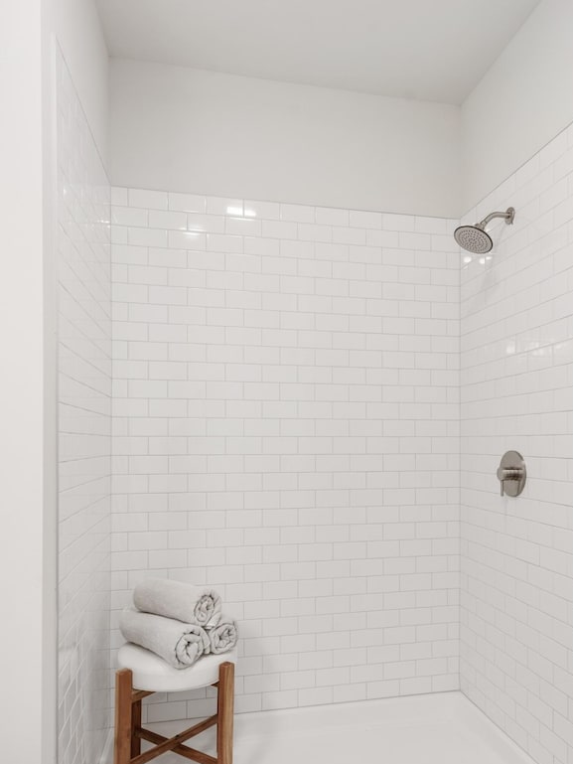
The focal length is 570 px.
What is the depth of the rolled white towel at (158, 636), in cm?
182.7
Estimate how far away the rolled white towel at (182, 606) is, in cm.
190.6
